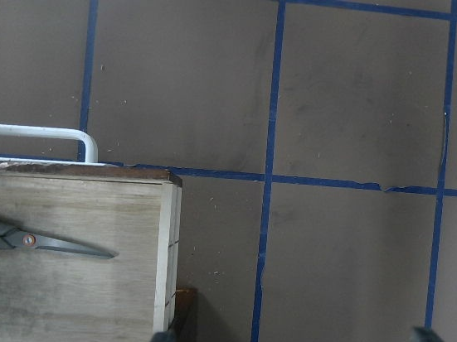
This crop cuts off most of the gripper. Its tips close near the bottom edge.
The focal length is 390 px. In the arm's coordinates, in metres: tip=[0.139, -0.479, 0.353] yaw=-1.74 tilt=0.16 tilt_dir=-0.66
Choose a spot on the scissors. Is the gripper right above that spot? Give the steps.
Scissors: pixel (9, 238)
Spot straight below the gripper: (253, 253)
Offset right in the picture ~ -0.238 m
Offset up in the picture ~ 0.034 m
Picture right, in the arm's axes = (cos(yaw), sin(yaw)) = (cos(-1.74), sin(-1.74)) = (-0.168, -0.986)
Picture up, in the arm's axes = (-sin(yaw), cos(yaw)) = (0.986, -0.168)
Move = offset right * picture right + offset up * picture up = -0.238 * (-0.168, -0.986) + 0.034 * (0.986, -0.168) = (0.074, 0.229) m
Target = tip + move = (0.139, -0.479) + (0.074, 0.229) = (0.213, -0.250) m
Length of the move = sqrt(0.074**2 + 0.229**2) = 0.241 m
Lined up (within 0.02 m)? 0.241 >= 0.02, so no
